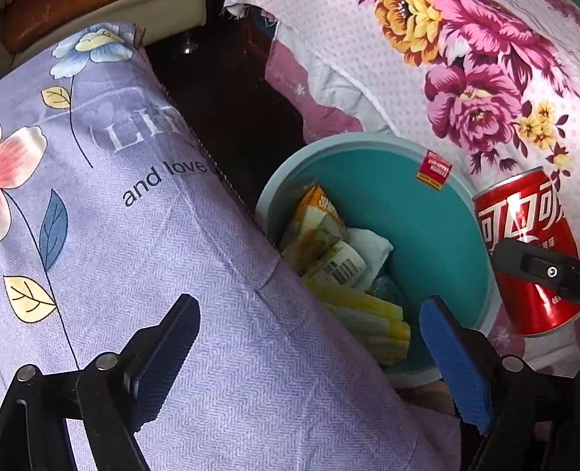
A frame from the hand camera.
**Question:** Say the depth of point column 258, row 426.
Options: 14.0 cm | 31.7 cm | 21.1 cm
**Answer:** 14.0 cm

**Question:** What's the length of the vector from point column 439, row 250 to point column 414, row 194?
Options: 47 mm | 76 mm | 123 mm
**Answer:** 76 mm

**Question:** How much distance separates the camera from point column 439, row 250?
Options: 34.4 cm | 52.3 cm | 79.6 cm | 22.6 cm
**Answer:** 34.4 cm

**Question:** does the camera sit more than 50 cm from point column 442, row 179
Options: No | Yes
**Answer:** No

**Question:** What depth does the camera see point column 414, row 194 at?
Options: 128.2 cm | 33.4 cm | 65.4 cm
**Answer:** 33.4 cm

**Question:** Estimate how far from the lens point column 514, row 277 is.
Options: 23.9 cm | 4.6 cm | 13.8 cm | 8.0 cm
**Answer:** 13.8 cm

